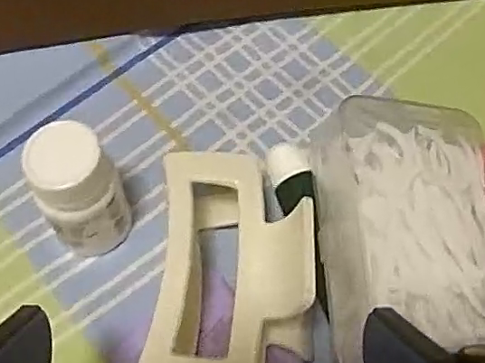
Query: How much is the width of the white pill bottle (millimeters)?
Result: Around 26 millimetres
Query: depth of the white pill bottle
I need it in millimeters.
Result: Around 190 millimetres
